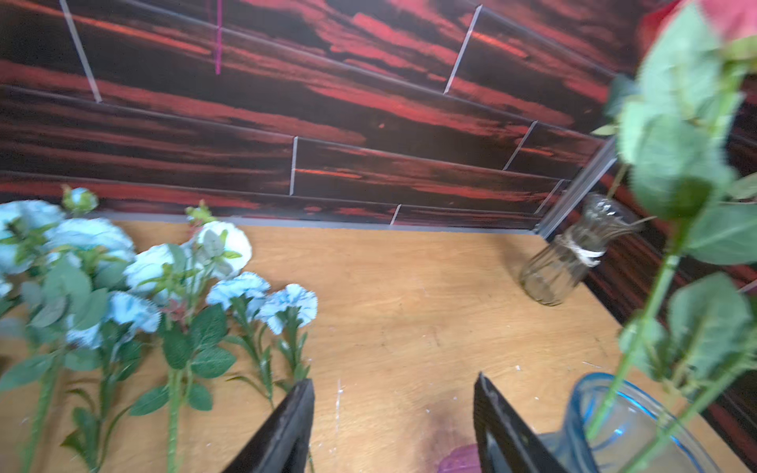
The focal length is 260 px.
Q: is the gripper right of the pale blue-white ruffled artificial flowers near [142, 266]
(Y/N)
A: Y.
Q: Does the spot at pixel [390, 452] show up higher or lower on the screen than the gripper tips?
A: Lower.
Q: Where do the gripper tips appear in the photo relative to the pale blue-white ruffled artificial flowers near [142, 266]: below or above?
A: Below.
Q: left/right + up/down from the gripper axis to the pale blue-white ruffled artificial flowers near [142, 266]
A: Left: 10.7 inches, down: 2.7 inches.
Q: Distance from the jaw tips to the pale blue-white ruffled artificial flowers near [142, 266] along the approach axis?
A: 7.3 inches.
